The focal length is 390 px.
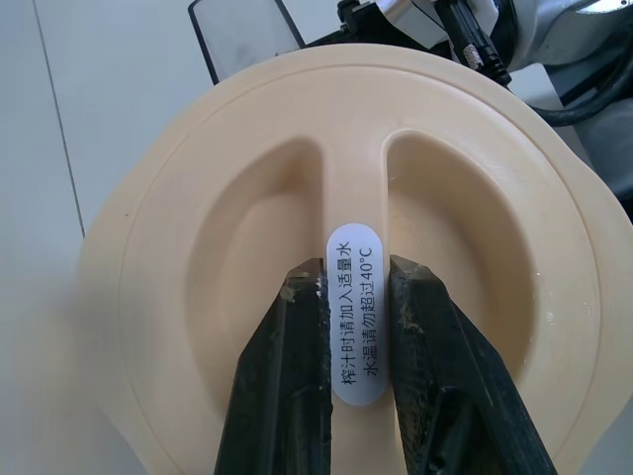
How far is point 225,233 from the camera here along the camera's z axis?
112 mm

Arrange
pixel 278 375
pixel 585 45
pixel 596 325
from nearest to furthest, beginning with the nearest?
pixel 278 375 < pixel 596 325 < pixel 585 45

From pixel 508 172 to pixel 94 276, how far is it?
0.365 ft

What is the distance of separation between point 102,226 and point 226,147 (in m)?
0.039

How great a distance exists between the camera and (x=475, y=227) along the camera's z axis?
109mm

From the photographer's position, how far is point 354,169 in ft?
0.329

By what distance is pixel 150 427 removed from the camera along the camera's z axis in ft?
0.316

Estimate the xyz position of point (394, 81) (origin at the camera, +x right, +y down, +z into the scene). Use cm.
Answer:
(2.2, -4.3, 10.7)

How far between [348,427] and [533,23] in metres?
0.186

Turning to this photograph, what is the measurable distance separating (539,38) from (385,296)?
166 millimetres

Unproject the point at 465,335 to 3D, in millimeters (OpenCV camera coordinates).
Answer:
(26, 17, 67)

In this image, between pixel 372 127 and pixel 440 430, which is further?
pixel 372 127

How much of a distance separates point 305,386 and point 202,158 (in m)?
0.070

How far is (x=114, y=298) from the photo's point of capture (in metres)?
0.101

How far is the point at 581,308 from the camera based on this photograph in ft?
0.307

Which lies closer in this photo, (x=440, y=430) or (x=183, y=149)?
(x=440, y=430)

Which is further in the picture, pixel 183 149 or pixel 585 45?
pixel 585 45

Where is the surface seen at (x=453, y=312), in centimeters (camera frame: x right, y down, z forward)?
(2.6, 1.3, 7.2)

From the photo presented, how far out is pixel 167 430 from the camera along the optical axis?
96mm

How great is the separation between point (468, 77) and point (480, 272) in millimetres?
55

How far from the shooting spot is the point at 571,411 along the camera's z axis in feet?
0.294

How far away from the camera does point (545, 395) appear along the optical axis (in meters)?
0.090

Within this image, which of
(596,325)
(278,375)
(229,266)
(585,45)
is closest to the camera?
(278,375)
